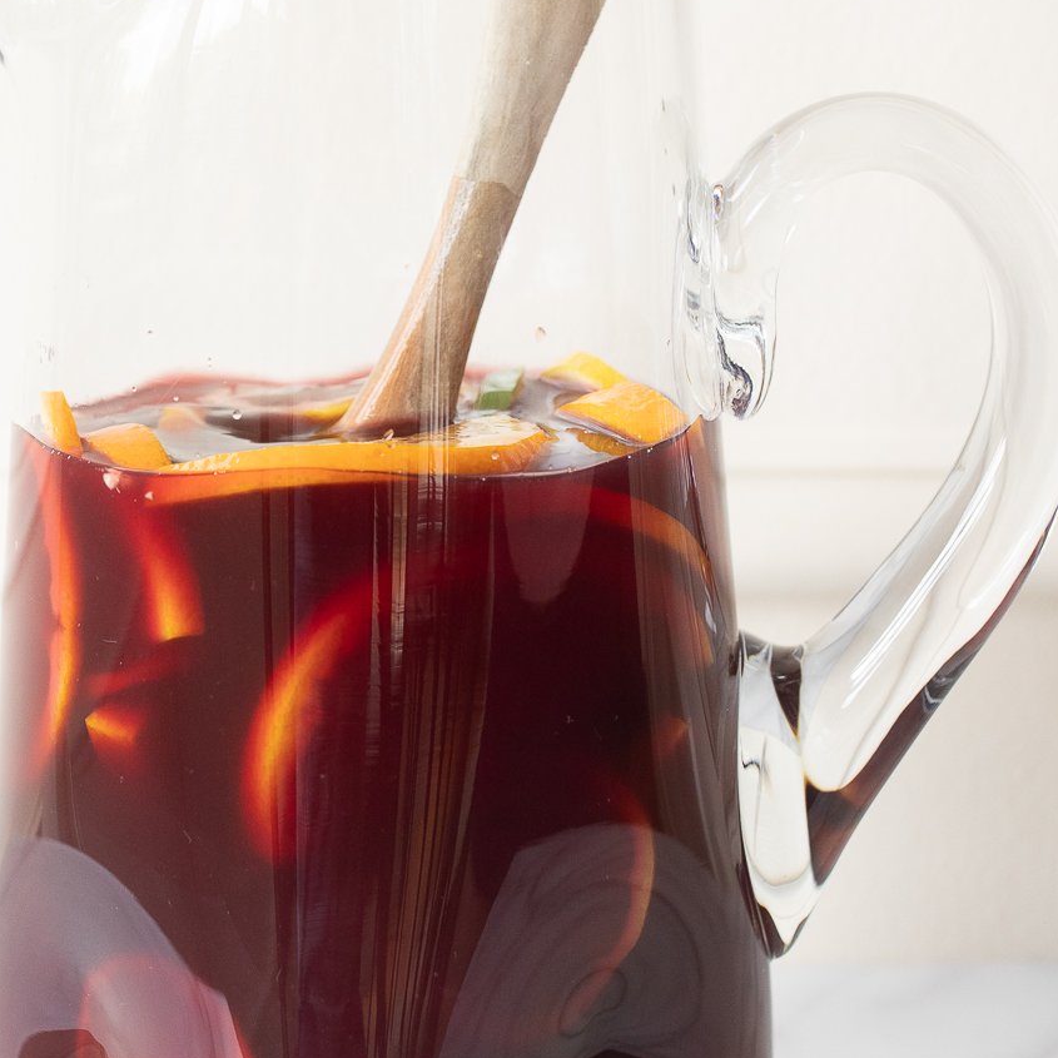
- what is distance of the pitcher handle seen at (967, 520) to the camera
In m, please. Reply in plain English.
- The pitcher handle seen at (967, 520) sits 0.561 meters from the camera.
- Tell me how far into the scene the point at (602, 495) sits, measured from the camera. In m, please. Reply in plain English.
- The distance from the camera to the point at (602, 495) is 0.520 meters.
- Roughly how far is the point at (516, 381) from the point at (65, 745) in the actual scene, in m? Reply in plain English.
- The straight-line distance between the point at (516, 381) and the point at (65, 745) is 0.093 meters.
- i need the depth for the point at (65, 745)
In m, please. Reply in plain English.
- Measured from the camera, the point at (65, 745) is 0.533 meters away.
- What is the distance between the camera and the point at (85, 475), in m? Reply in plain English.
- Looking through the camera, the point at (85, 475) is about 0.527 meters away.
- I'd like the distance from the camera to the point at (516, 381). In m, please. Reply in plain English.
- The photo places the point at (516, 381) at a depth of 0.538 meters.
